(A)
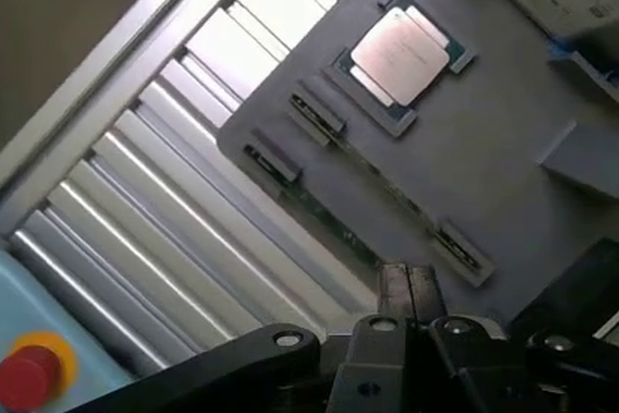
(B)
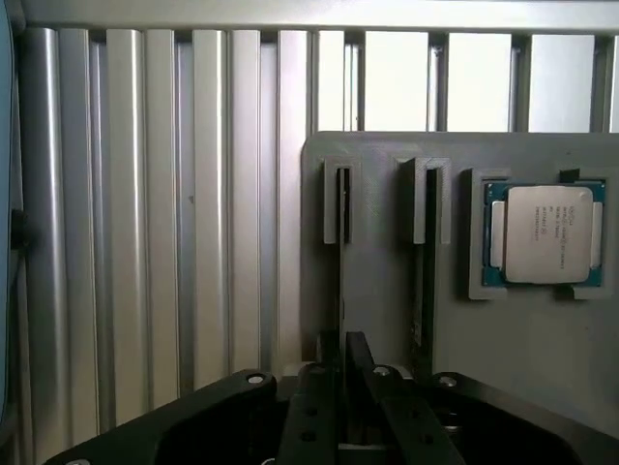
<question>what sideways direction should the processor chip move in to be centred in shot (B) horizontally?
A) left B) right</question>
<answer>A)</answer>
